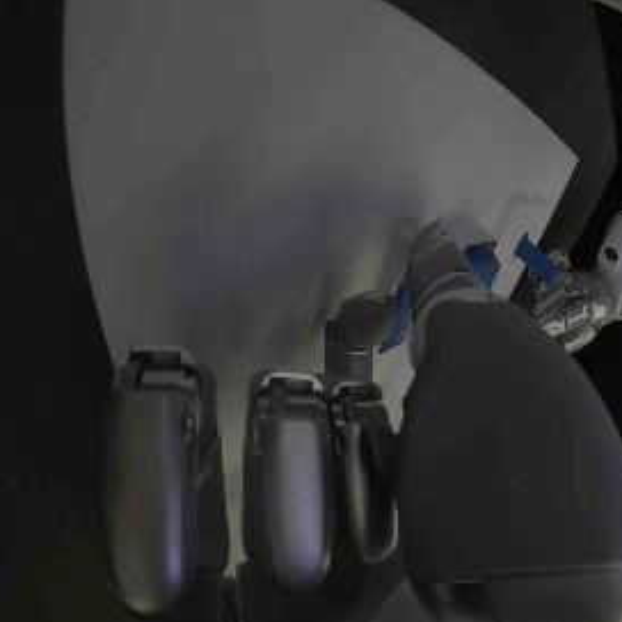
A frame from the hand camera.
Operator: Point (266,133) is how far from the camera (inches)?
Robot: 3.2 inches
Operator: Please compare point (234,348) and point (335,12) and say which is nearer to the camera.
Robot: Point (335,12)
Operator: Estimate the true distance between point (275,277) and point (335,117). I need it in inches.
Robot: 1.9 inches
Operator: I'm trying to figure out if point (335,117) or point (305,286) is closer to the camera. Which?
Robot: Point (335,117)
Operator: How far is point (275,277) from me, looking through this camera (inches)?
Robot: 4.3 inches
